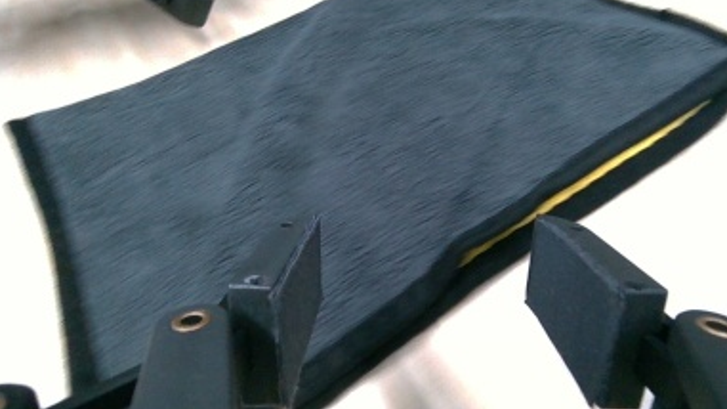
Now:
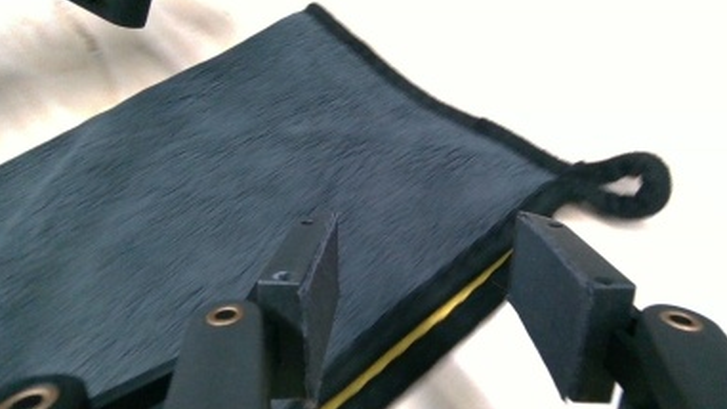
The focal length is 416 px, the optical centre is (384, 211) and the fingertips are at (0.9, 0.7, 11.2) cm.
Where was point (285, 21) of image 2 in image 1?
out of view
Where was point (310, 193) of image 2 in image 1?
[514, 63]
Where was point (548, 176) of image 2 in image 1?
out of view
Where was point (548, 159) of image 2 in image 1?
out of view
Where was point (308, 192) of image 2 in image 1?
[514, 59]
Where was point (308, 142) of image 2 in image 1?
[509, 24]
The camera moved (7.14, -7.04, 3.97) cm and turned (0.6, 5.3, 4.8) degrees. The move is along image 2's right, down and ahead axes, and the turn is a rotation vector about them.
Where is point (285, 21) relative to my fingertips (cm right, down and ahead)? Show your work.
Same point in image 1: out of view, so can't triangulate
Estimated depth: about 23.5 cm
Right of the camera = (x - centre x) * depth / focal length = (285 - 384) * 23.5 / 416 = -5.6 cm
Down from the camera = (y - centre y) * depth / focal length = (21 - 211) * 23.5 / 416 = -10.7 cm
From the fingertips = (right, down, depth) - fingertips = (-5.6, -10.7, 23.5) - (0.9, 0.7, 11.2) = (-6.5, -11.4, 12.3) cm
If I closed now, would that point be between the fingertips? no
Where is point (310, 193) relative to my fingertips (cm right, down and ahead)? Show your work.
Same point in image 1: (514, 63)
Lens distortion: small
Without the rotation = (514, 63) rotated by (-0.6, -5.3, -4.8) degrees = (460, 63)
Disparity in x = 460 - 310 = 150 px
Pixels from centre = 460 - 384 = 76 px
Depth = (focal length * move right - pixels from centre * move ahead) / disparity = (416 * 7.14 - 76 * 3.97) / 150 = (2970.24 - 301.72) / 150 = 2668.52 / 150 = 17.8 cm
Right of the camera = (x - centre x) * depth / focal length = (310 - 384) * 17.8 / 416 = -3.2 cm
Down from the camera = (y - centre y) * depth / focal length = (193 - 211) * 17.8 / 416 = -0.8 cm
From the fingertips = (right, down, depth) - fingertips = (-3.2, -0.8, 17.8) - (0.9, 0.7, 11.2) = (-4.1, -1.5, 6.6) cm
If I closed now, would that point be between the fingertips? no
